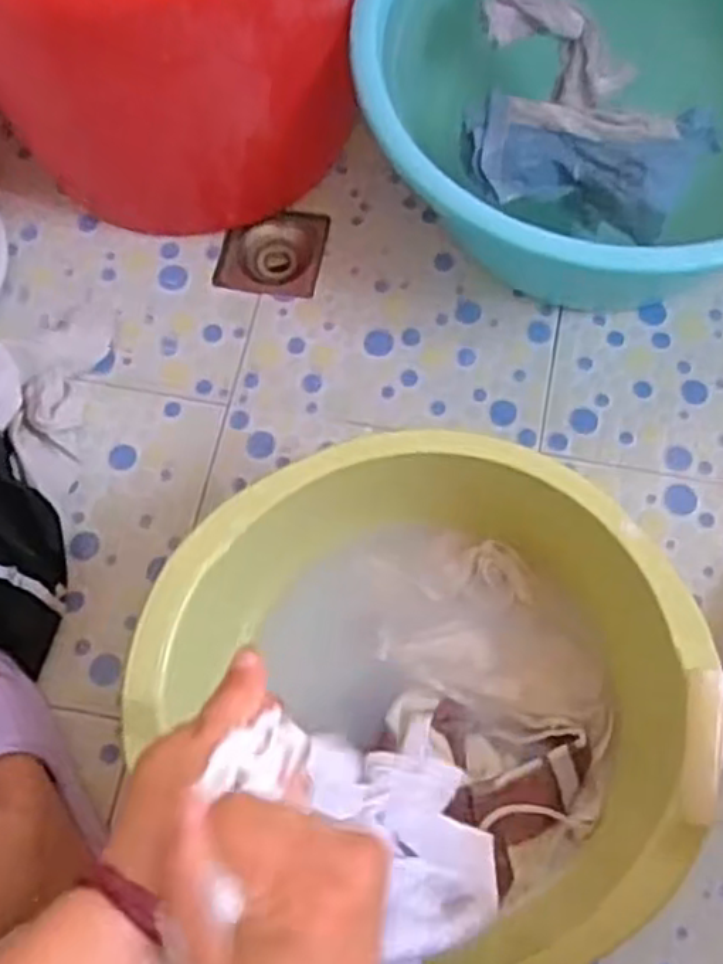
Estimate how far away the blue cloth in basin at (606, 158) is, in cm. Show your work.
Edge pixels: (464, 126), (719, 149)
Actual size ≈ 21.8 cm
Apparent size = √((719 - 464)² + (149 - 126)²) = 256 px
Focal length ≈ 920 px
Depth = focal length × actual size / apparent size = 920 × 21.8 / 256 = 78.3 cm
